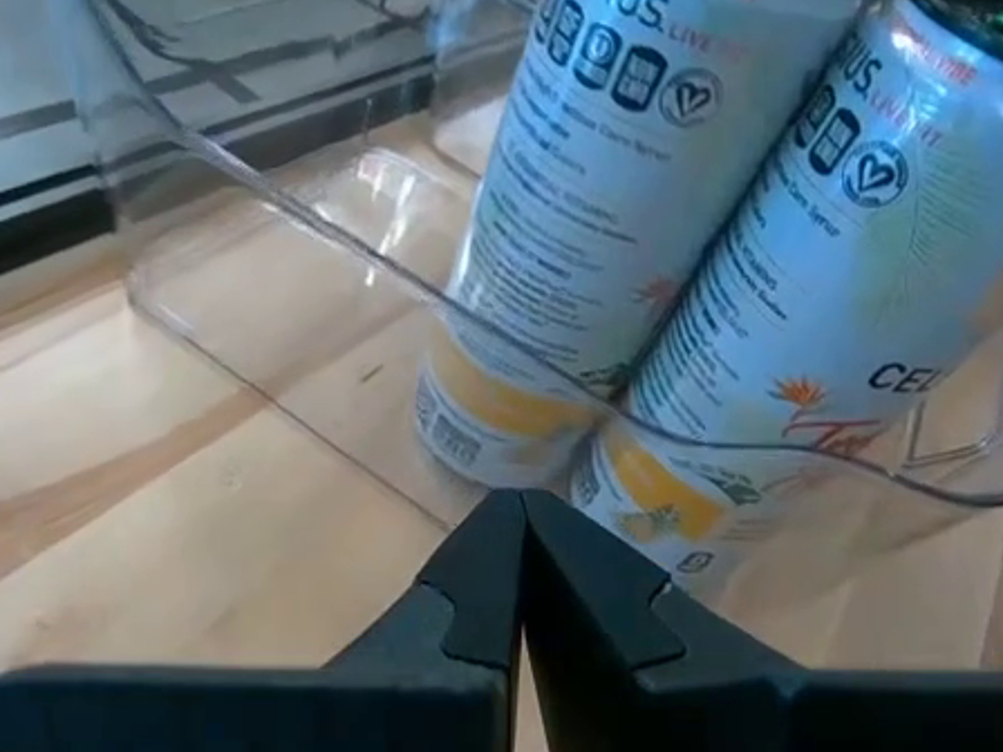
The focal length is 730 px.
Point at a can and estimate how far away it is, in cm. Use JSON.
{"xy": [972, 153], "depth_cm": 10.9}
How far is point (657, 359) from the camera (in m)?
0.168
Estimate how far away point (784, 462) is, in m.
0.153
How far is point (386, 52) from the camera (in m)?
0.366
